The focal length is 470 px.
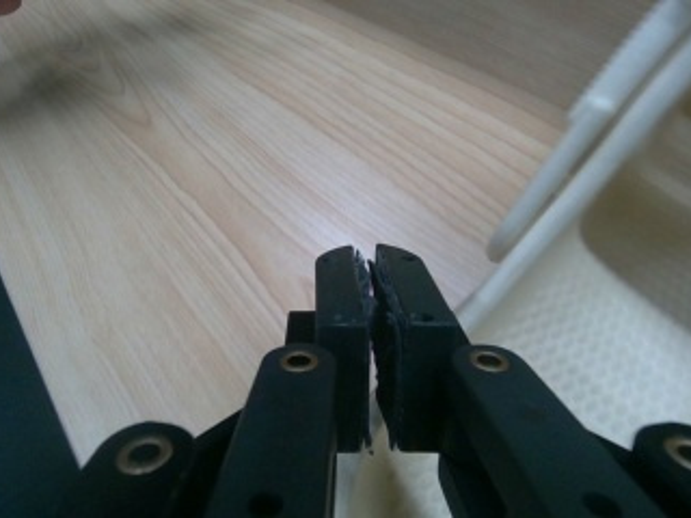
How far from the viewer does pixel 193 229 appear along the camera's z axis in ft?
0.670

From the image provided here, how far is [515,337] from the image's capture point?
0.509ft

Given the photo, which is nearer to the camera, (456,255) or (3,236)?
(456,255)

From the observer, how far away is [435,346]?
0.078 meters

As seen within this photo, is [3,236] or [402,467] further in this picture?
[3,236]

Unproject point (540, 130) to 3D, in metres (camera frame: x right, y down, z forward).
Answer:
(0.081, -0.054, 0.199)

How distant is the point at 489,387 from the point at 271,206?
151 mm

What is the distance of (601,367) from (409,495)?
7.0 cm

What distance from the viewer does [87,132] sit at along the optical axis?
0.256 meters

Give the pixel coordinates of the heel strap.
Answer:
(581, 139)

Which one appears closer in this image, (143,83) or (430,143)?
(430,143)

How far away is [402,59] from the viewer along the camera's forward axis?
9.42 inches

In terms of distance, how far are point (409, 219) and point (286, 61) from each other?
130 mm

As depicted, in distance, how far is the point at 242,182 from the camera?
21.4 cm

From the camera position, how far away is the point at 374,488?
13.8 cm

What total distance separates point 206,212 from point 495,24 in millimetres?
173

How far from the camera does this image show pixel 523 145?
19.6 cm

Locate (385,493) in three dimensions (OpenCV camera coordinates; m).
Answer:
(0.011, 0.068, 0.136)
